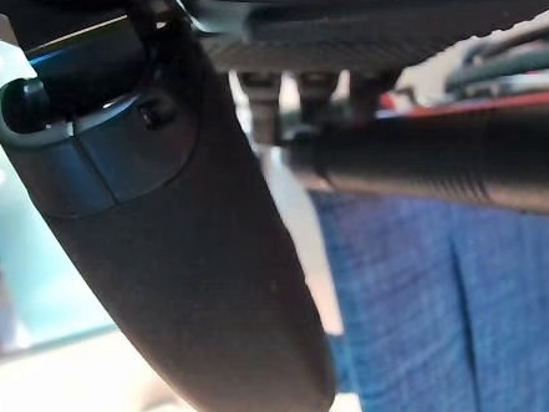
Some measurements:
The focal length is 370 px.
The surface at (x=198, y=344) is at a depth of 6.6 cm.
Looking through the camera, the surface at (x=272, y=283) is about 6.4 cm away.
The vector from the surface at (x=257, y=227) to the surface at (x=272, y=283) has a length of 1.0 cm.
